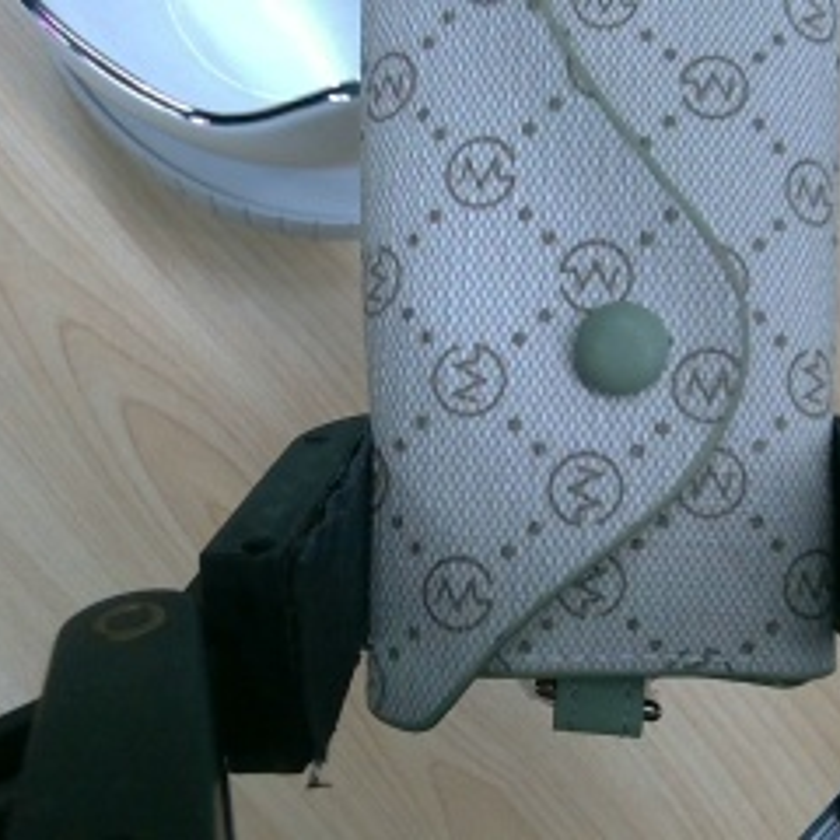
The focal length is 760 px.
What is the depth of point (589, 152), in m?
0.084
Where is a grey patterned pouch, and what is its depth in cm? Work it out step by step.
Position in the image: (600, 351)
Opposite edges: (372, 364), (831, 364)
Span in the image = 831 − 372 = 459 px
True span ≈ 5.3 cm
Depth = focal length × true span ÷ span in the image = 760 × 5.3 ÷ 459 = 8.8 cm
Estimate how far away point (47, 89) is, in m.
0.219
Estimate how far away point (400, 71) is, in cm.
8.5
